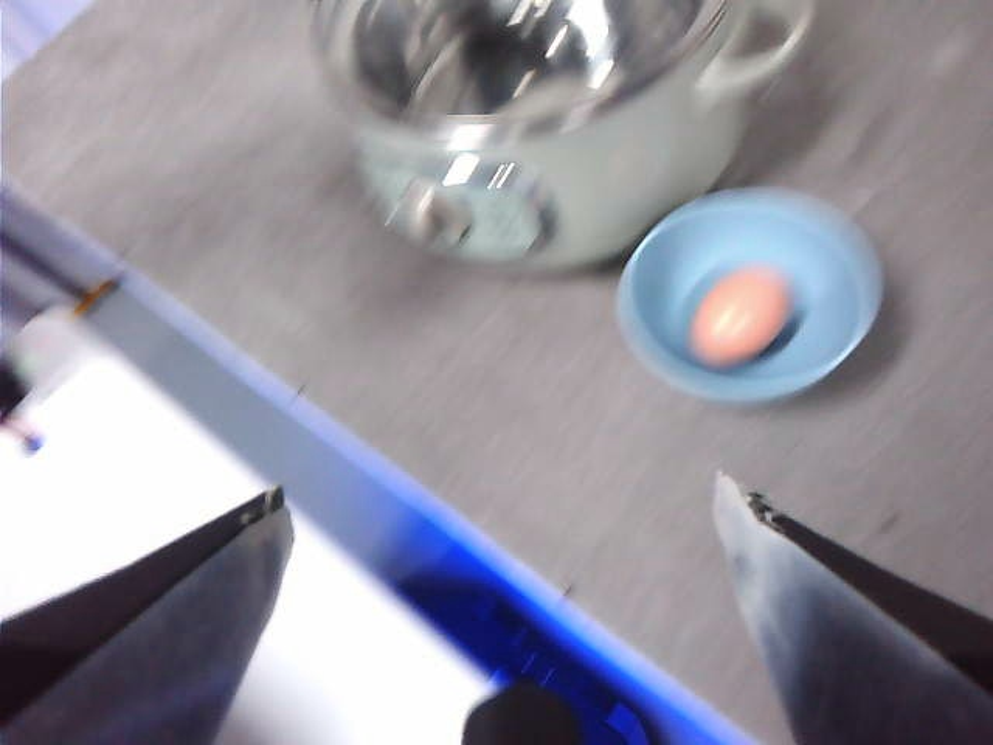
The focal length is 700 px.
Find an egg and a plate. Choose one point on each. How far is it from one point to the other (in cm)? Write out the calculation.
Egg: pixel (739, 317), depth ≈ 36.4 cm
Plate: pixel (824, 256), depth ≈ 36.9 cm
Offset across the image ≈ 5.6 cm
Depth offset = 36.9 − 36.4 = 0.5 cm
Total distance = √(offset across the image² + depth offset²) = √(5.6² + 0.5²) = 5.6 cm
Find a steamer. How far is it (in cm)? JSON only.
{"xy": [622, 155], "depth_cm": 35.0}
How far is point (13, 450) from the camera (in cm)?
48.9
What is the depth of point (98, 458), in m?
0.471
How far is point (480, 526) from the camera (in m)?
0.390
